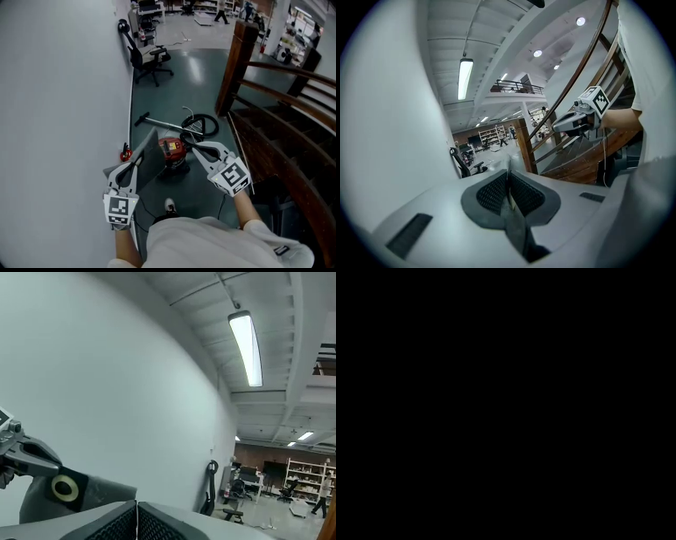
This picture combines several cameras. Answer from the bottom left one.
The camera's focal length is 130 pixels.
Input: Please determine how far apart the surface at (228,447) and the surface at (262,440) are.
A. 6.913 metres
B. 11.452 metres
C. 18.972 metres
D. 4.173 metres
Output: D
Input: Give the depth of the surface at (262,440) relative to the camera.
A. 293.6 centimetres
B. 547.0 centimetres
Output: B
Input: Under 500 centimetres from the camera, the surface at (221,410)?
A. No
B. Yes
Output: B
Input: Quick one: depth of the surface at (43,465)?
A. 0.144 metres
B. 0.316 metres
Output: A
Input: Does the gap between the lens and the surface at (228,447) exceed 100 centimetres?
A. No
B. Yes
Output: B
